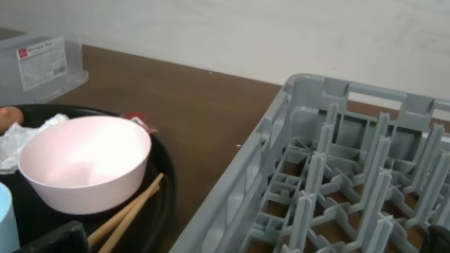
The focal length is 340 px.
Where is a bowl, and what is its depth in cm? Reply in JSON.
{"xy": [82, 162], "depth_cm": 37.8}
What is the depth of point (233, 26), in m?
0.641
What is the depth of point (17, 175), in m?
0.365
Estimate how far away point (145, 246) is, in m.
0.277
